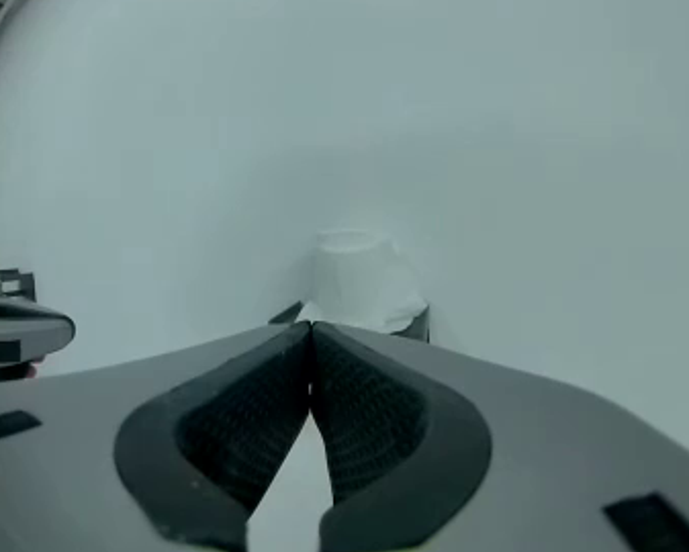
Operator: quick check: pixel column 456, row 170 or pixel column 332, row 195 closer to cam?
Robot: pixel column 456, row 170
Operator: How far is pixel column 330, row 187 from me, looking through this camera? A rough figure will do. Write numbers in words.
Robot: thirty-eight centimetres
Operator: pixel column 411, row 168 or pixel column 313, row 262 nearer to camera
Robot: pixel column 411, row 168
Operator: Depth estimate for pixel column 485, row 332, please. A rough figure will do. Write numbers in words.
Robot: thirty-five centimetres
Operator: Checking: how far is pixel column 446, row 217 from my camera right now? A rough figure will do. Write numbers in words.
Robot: thirty-four centimetres
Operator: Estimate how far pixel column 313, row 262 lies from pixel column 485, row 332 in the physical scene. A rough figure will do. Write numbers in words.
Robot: twenty-two centimetres
